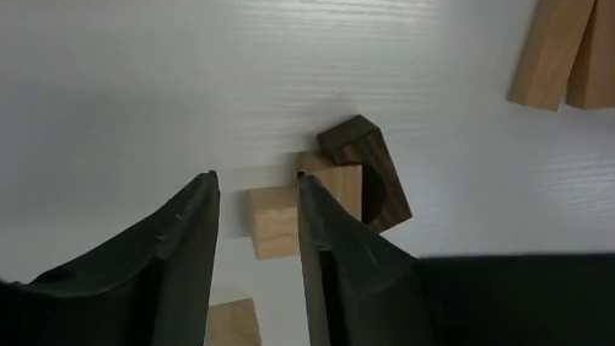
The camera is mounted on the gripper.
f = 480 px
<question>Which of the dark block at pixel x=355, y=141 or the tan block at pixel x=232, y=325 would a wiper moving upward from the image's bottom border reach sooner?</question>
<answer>The tan block</answer>
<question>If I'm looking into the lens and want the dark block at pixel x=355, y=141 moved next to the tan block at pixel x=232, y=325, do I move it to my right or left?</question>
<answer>Right</answer>
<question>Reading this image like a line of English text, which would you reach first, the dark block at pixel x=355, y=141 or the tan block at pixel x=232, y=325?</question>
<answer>The tan block</answer>
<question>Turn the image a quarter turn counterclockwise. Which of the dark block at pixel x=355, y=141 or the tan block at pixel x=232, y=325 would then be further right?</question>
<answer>The tan block</answer>
